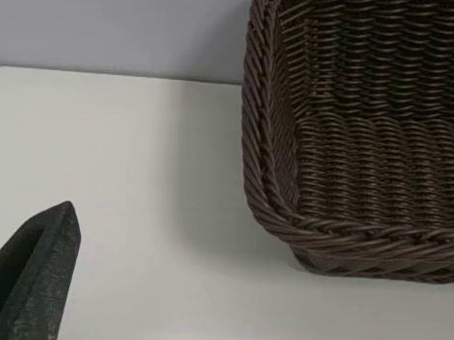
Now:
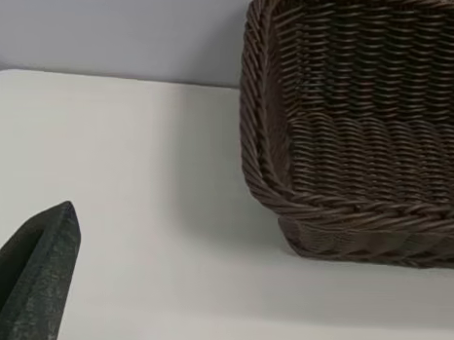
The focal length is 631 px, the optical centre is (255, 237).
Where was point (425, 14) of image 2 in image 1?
[444, 7]
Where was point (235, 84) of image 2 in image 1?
[238, 83]
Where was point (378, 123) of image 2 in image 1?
[393, 123]
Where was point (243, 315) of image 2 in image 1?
[247, 337]
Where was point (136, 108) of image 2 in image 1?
[134, 108]
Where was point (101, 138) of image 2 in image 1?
[97, 142]
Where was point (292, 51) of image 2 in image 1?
[300, 48]
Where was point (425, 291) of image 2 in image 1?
[441, 310]
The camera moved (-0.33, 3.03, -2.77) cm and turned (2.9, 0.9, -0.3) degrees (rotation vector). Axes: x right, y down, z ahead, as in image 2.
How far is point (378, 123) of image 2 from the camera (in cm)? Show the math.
In image 1: (393, 123)
Lens distortion: small
Without the rotation = (393, 123) rotated by (-2.9, -0.9, 0.3) degrees = (382, 157)
Shift in y = 157 - 123 = 34 px
Pixels from centre = 157 - 237 = -80 px
Depth = (focal length · move down - pixels from centre · move ahead) / shift = (631 · 3.03 - (-80) · (-2.77)) / 34 = (1911.93 - 221.6) / 34 = 1690.33 / 34 = 49.7 cm
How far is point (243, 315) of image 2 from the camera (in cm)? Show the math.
In image 1: (247, 337)
Lens distortion: small
Without the rotation = (247, 337) rotated by (-2.9, -0.9, 0.3) degrees = (236, 370)
Shift in y = 370 - 315 = 55 px
Pixels from centre = 370 - 237 = 133 px
Depth = (focal length · move down - pixels from centre · move ahead) / shift = (631 · 3.03 - 133 · (-2.77)) / 55 = (1911.93 - (-368.41)) / 55 = 2280.34 / 55 = 41.5 cm
